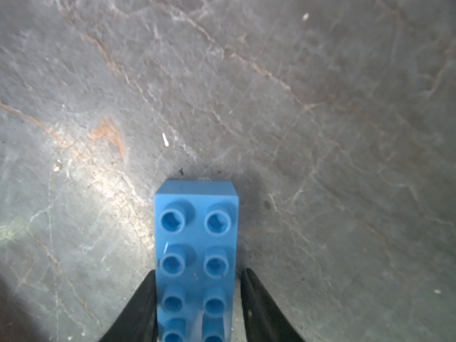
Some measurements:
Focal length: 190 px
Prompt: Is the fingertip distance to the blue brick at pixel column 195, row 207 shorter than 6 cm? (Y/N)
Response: Y

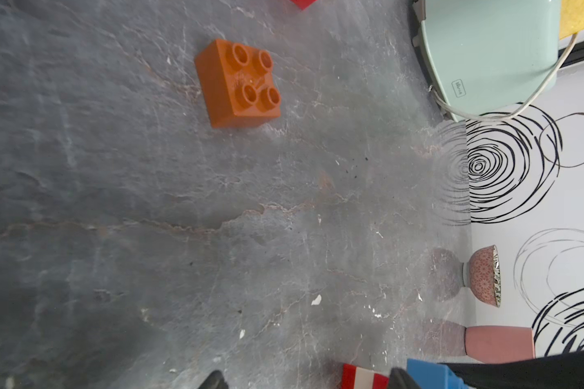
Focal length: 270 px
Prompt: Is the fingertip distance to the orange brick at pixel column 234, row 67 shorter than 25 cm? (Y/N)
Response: Y

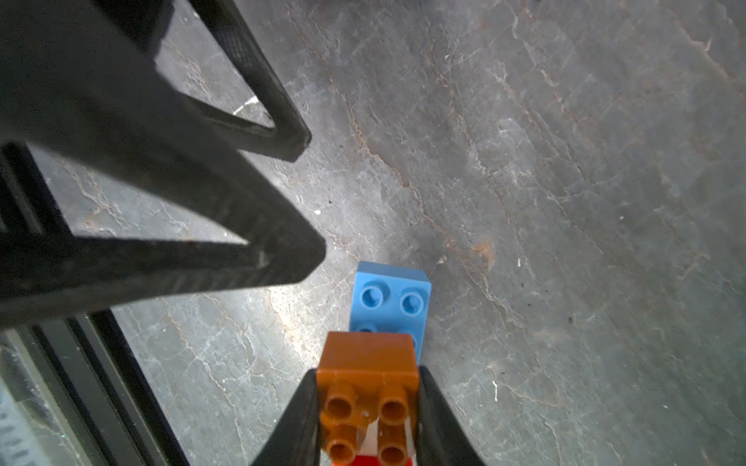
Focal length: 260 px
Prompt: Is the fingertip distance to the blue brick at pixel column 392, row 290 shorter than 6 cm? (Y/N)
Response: Y

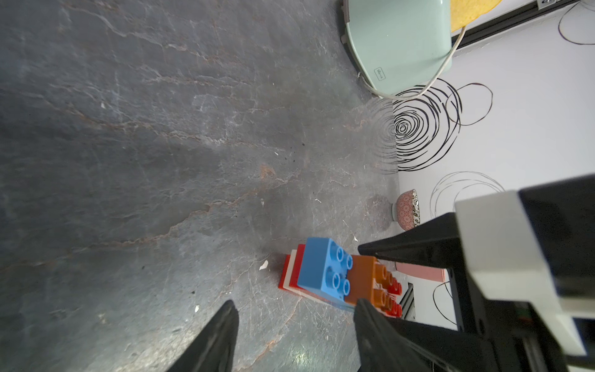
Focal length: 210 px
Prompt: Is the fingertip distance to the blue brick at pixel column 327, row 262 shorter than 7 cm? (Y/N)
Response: Y

